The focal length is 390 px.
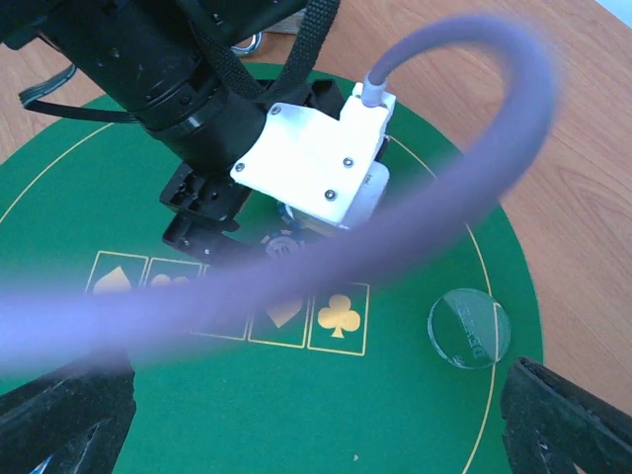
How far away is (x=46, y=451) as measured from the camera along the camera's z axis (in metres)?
0.07

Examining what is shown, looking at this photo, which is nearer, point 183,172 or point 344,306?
point 183,172

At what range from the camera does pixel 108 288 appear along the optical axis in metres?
0.30

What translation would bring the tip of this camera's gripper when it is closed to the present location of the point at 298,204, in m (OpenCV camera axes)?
(-0.010, -0.047, 0.095)

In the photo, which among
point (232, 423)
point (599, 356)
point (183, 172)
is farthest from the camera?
point (599, 356)

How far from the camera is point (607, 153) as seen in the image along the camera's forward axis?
36.0 centimetres

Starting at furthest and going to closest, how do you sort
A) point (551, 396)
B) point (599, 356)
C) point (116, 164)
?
point (116, 164), point (599, 356), point (551, 396)

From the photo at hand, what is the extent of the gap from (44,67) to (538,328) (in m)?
0.52

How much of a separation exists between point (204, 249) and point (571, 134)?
0.36 meters

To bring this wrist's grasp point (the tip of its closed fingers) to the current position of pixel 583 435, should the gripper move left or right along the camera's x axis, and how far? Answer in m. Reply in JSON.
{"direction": "right", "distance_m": 0.047}

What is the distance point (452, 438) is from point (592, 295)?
164 millimetres

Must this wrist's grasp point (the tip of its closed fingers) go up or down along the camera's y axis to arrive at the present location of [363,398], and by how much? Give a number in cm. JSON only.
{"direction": "down", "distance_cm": 8.5}

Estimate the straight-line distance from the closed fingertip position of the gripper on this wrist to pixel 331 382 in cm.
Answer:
20.1

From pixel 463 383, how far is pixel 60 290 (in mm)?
319

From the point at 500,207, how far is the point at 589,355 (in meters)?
0.13

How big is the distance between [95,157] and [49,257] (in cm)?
9.7

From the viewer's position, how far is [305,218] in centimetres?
20.6

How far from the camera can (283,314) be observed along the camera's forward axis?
0.30m

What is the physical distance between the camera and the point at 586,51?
1.334 ft

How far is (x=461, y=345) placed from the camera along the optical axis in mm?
286

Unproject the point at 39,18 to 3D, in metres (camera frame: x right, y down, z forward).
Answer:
(-0.094, -0.074, 0.130)

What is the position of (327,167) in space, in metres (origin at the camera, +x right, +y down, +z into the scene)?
(0.006, -0.033, 0.191)

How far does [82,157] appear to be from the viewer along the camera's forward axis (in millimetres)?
349

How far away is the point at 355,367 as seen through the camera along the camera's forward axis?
28.6 cm

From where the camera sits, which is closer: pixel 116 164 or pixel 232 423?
pixel 232 423

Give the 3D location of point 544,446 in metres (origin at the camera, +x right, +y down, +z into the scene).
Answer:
(0.048, 0.045, 0.081)

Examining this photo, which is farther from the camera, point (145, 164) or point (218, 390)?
point (145, 164)
